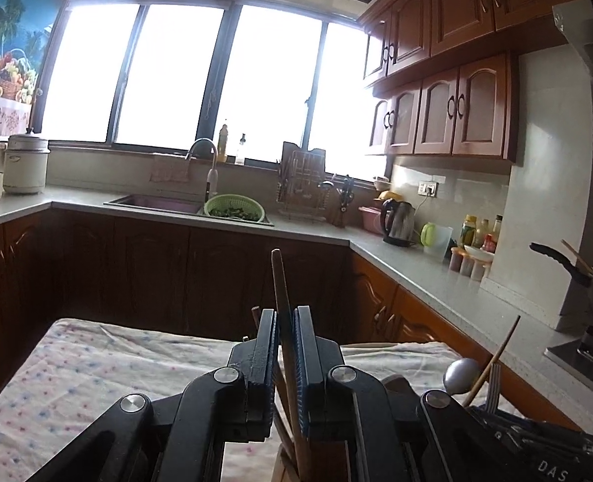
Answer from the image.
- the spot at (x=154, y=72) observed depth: 171 cm
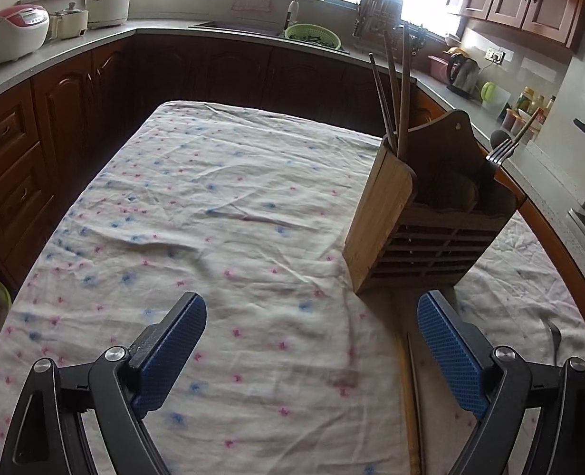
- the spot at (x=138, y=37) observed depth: 105 cm
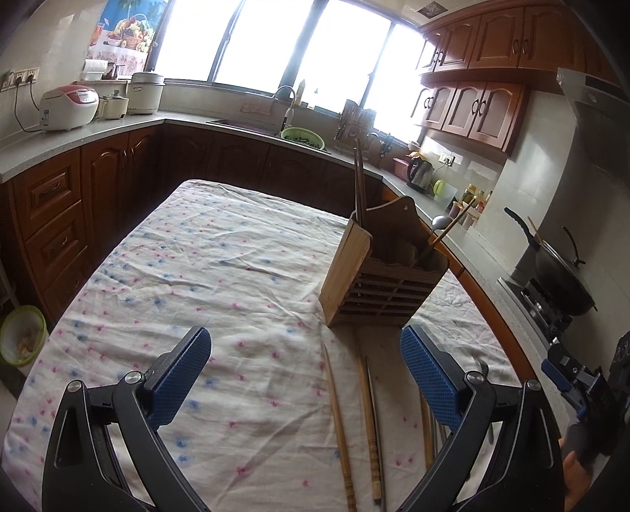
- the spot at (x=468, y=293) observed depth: 63 cm
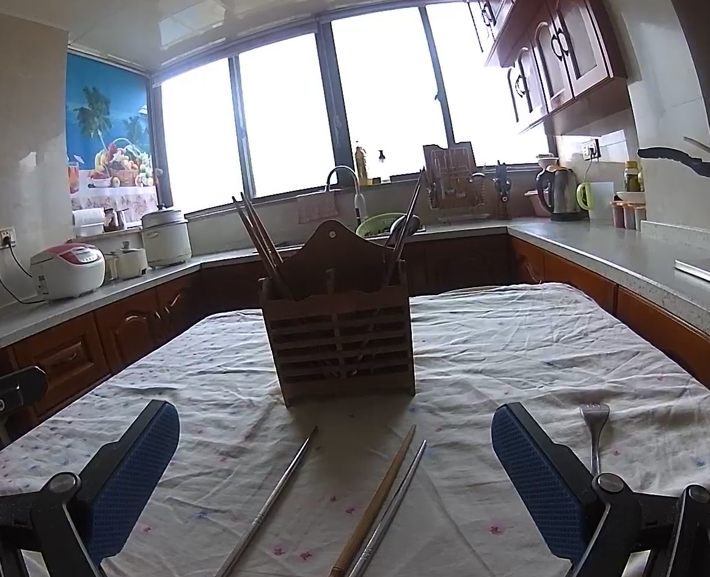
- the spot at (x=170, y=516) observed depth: 22 cm
